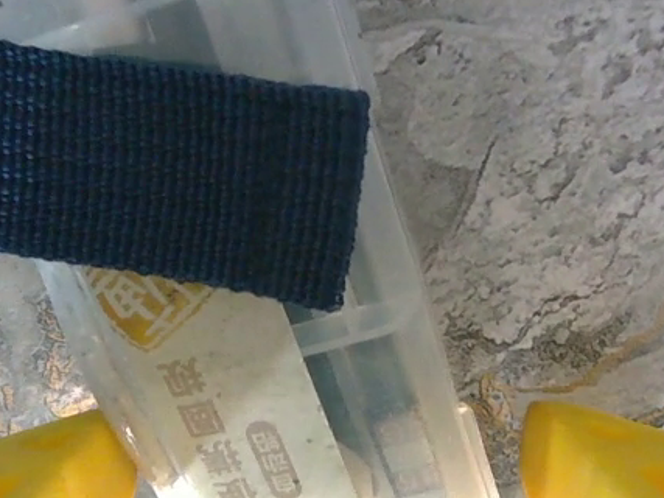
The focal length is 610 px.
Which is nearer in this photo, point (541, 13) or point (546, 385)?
point (541, 13)

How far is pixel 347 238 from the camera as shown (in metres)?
0.062

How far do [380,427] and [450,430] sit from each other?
0.010m

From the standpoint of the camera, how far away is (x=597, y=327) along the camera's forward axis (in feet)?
0.301

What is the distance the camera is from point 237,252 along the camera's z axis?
0.063 metres

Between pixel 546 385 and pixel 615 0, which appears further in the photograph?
pixel 546 385

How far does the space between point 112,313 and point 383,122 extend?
43mm

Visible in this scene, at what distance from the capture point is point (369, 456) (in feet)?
0.280

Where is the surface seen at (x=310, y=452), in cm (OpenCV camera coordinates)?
(-0.3, 2.7, 8.4)

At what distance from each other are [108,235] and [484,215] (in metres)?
0.051

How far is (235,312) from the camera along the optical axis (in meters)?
0.075

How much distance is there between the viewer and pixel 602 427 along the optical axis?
0.084 m

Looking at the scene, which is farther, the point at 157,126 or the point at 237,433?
the point at 237,433

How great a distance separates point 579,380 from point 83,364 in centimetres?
7.3

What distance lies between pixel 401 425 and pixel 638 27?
6.0cm

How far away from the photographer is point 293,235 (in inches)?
2.45

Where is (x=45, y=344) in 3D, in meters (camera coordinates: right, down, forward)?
(-0.046, 0.015, 0.098)

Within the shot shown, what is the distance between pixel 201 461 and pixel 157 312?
0.079 feet

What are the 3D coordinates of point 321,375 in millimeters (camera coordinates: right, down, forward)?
(-1, 16, 80)

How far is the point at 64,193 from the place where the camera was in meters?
0.061

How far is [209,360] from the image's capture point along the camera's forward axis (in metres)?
0.078
